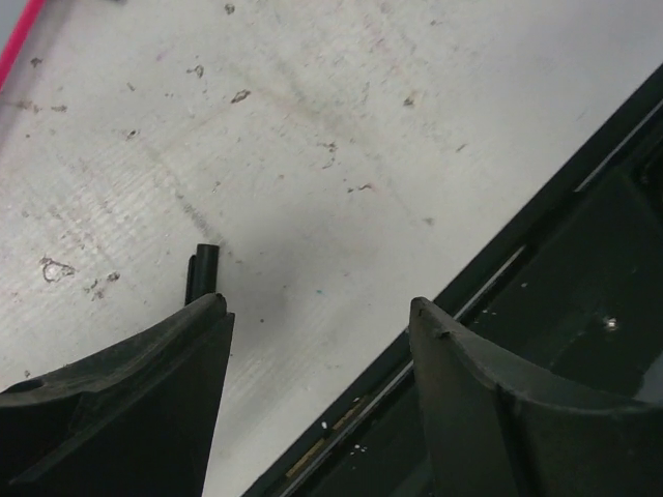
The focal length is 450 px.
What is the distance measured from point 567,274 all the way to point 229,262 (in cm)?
22.0

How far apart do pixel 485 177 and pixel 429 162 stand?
0.040m

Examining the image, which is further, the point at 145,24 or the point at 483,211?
the point at 483,211

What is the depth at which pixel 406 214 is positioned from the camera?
260 mm

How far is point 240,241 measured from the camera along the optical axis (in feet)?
0.759

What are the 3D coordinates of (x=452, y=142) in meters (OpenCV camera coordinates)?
(0.072, -0.064, 0.269)

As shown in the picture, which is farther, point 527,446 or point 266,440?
point 266,440

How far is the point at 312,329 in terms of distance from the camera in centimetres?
24.3

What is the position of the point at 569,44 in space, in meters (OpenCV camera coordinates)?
(0.158, -0.136, 0.296)

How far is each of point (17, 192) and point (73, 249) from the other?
34 mm

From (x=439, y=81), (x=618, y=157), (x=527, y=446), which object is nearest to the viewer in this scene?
(x=527, y=446)

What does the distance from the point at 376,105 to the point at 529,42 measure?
118 millimetres

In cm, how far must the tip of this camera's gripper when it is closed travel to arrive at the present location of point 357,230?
10.8

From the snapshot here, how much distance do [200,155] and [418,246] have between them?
13.0 cm

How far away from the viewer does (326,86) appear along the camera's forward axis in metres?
0.245

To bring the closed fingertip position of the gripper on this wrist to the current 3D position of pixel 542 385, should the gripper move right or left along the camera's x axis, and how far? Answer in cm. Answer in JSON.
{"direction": "right", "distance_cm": 4.1}

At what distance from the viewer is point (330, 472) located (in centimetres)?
24.7

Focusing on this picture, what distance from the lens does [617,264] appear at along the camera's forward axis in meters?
0.308

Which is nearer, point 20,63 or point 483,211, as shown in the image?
point 20,63

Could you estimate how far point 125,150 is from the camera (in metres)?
0.215

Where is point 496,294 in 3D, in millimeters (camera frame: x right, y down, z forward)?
(104, 29, 281)

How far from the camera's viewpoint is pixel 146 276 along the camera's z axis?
218 millimetres

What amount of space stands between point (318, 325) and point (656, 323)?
252mm

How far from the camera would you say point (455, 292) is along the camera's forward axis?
0.272 m

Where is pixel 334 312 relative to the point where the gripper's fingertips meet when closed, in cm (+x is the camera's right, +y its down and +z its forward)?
(0.6, 1.6, 9.8)

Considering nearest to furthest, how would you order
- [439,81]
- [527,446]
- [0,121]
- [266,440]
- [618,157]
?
[527,446] < [0,121] < [266,440] < [439,81] < [618,157]

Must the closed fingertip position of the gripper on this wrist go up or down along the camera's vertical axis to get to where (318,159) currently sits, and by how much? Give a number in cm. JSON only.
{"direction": "up", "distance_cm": 6.7}
